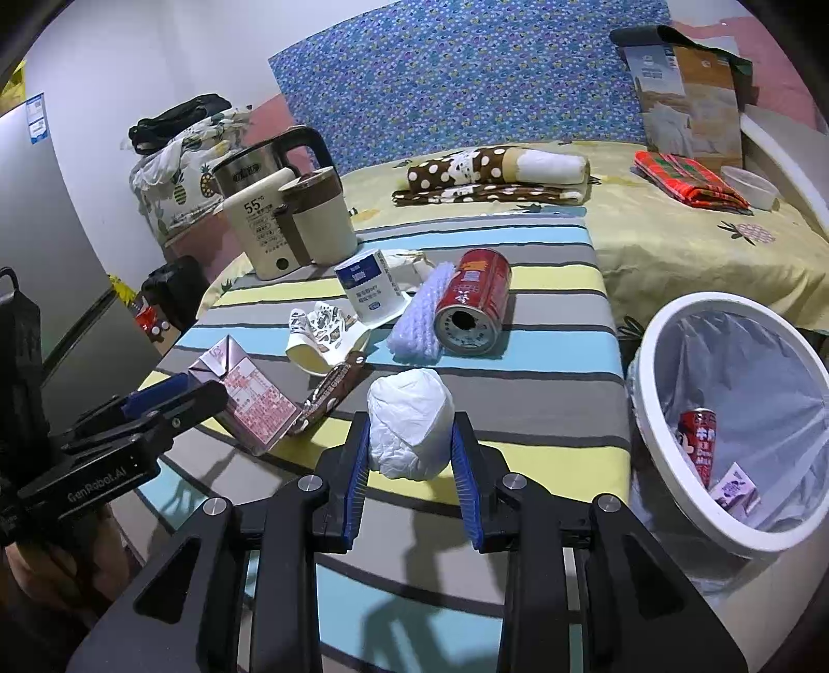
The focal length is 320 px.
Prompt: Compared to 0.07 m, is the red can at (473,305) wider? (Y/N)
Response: N.

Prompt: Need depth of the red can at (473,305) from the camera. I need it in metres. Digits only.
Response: 0.213

